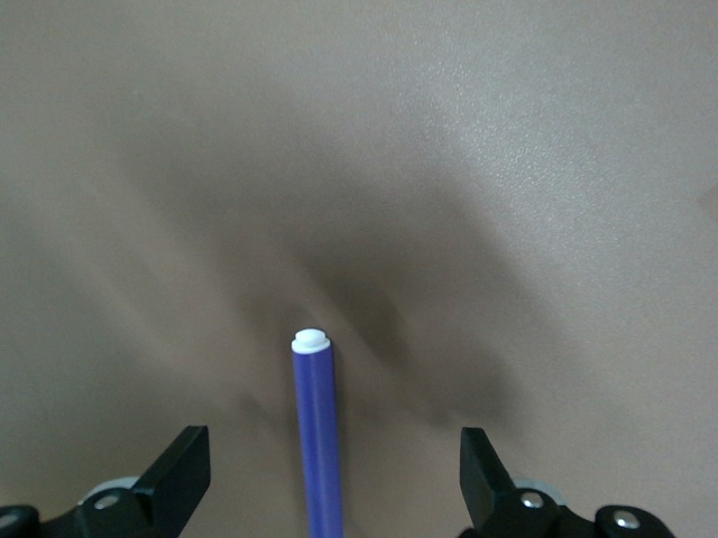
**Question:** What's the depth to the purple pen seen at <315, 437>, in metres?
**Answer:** 0.180

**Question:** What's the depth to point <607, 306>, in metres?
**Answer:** 0.155

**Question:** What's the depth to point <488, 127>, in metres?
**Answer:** 0.148

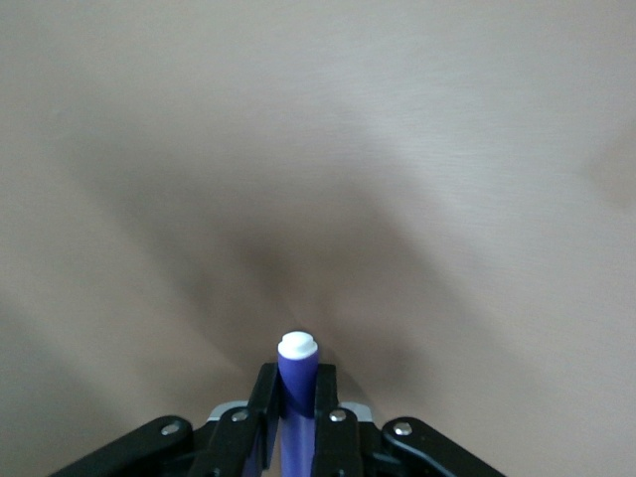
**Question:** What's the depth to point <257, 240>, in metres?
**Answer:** 0.157

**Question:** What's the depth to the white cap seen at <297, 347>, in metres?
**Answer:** 0.143

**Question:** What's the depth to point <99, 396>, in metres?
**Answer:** 0.178

